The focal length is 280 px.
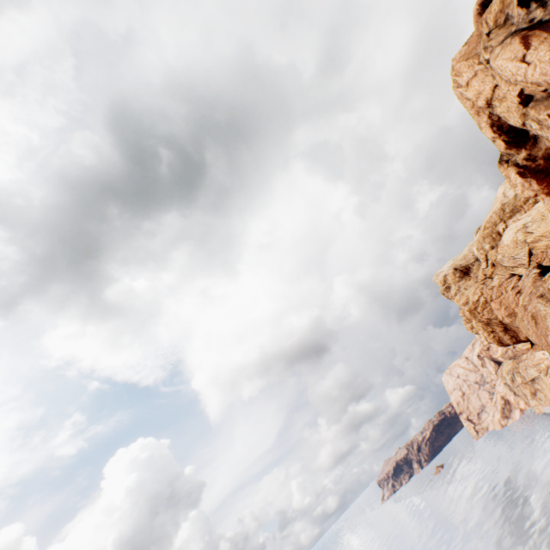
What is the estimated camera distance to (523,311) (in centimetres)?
2359

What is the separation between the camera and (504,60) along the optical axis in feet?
39.0

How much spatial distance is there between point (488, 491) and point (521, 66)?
365 feet

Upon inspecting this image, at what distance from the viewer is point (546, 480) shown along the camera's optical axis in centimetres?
6109

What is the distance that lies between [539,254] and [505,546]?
192 ft

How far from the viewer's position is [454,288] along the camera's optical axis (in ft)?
226

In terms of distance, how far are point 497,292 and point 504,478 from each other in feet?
206

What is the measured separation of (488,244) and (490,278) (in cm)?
765

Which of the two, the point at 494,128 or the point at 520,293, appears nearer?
the point at 494,128

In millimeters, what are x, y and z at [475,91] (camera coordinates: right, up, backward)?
(11396, 10420, -15617)

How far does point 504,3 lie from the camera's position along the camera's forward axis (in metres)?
14.5

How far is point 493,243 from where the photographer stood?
5941 cm

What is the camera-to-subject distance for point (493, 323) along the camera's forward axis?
55.7 metres

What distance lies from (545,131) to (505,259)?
5013cm

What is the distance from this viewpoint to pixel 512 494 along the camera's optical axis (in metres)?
67.9

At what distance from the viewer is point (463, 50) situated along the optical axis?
661 inches

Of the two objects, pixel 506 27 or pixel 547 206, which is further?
pixel 547 206

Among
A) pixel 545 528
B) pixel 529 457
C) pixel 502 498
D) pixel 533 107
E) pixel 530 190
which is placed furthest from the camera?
pixel 529 457

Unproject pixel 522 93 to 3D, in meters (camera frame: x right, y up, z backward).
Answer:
(11.23, 8.26, -12.50)

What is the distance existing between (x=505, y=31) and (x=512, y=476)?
105472 mm

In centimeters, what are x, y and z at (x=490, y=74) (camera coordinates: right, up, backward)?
(1065, 992, -1360)

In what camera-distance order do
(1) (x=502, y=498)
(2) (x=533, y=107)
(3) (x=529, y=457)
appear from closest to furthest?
(2) (x=533, y=107), (1) (x=502, y=498), (3) (x=529, y=457)

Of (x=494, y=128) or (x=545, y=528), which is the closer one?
(x=494, y=128)
